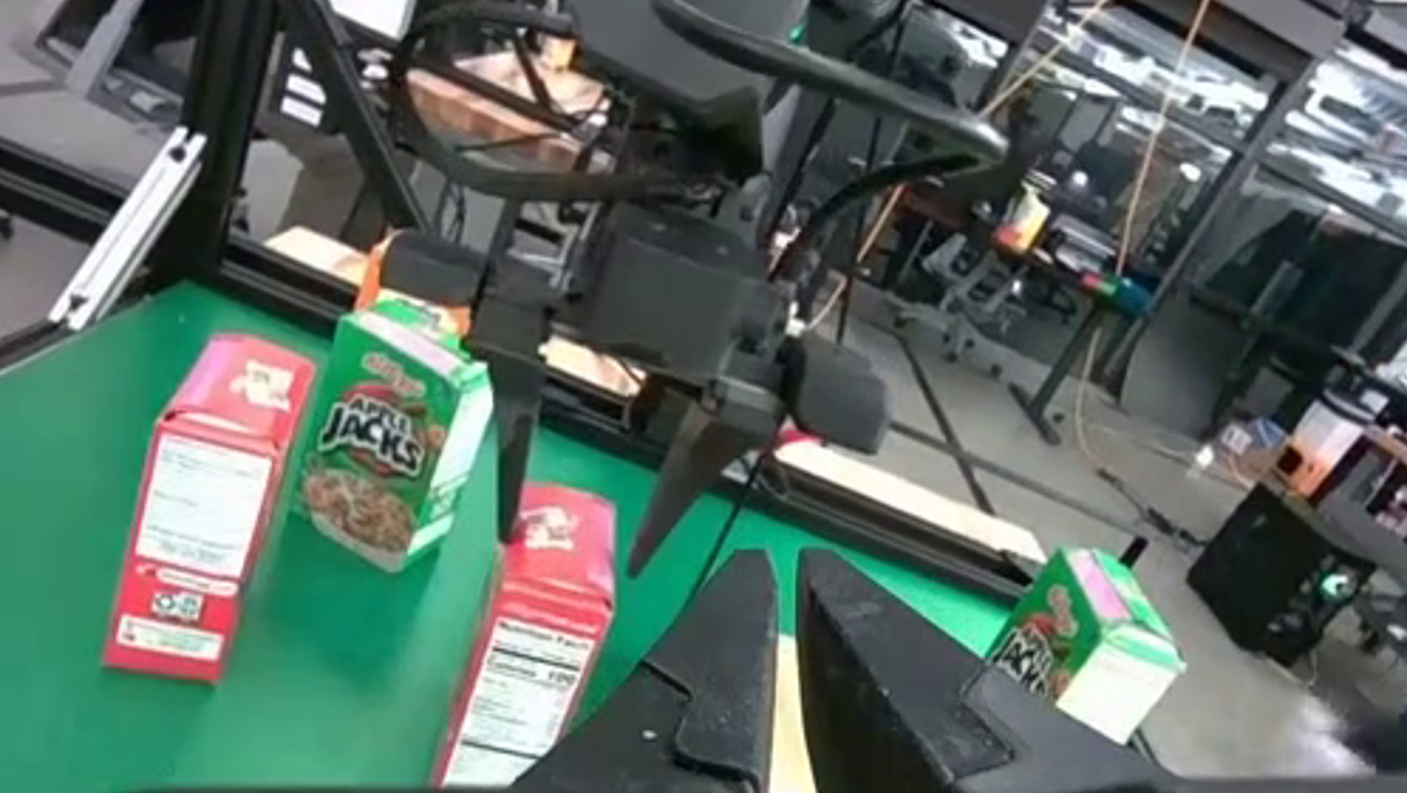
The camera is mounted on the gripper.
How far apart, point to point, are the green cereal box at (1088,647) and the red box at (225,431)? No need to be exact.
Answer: Roughly 34cm in a straight line.
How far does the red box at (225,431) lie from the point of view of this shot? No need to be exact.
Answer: It's about 32cm away.
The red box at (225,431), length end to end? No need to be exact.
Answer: 14cm.
